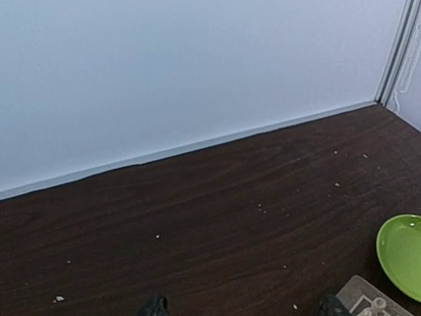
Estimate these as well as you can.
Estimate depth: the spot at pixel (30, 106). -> Approx. 38.8 centimeters
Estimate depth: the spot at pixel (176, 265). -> Approx. 36.1 centimeters
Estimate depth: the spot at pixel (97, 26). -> Approx. 37.1 centimeters
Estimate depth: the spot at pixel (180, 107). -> Approx. 50.5 centimeters
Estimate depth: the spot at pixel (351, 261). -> Approx. 37.2 centimeters
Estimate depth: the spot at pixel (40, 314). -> Approx. 29.2 centimeters
